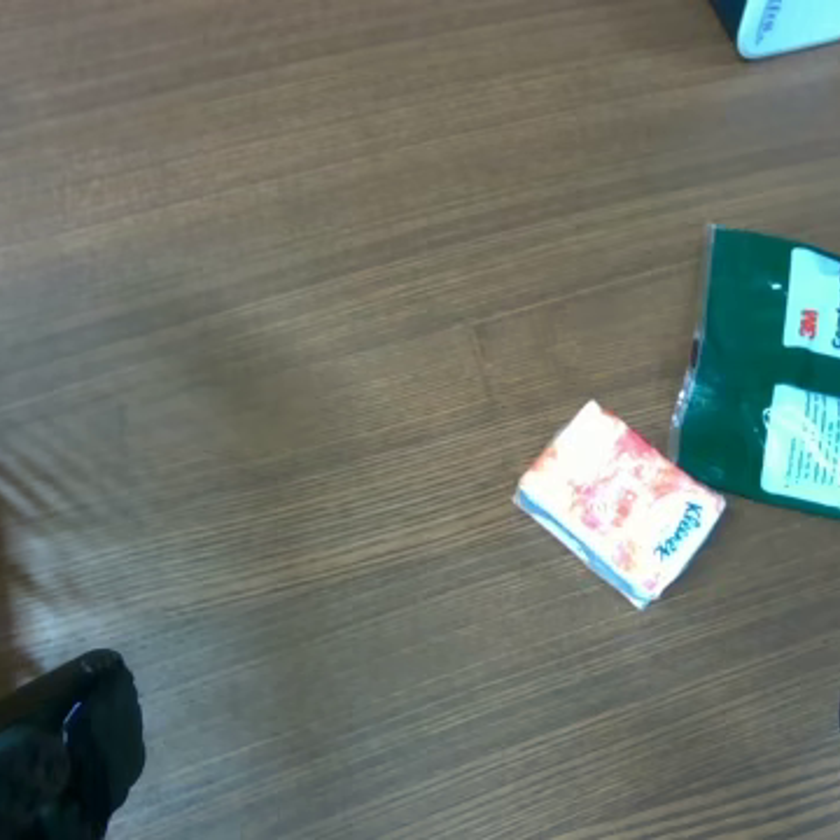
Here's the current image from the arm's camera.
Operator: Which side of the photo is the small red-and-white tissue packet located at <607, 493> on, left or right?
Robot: right
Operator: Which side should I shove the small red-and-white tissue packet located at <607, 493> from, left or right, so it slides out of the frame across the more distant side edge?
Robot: right
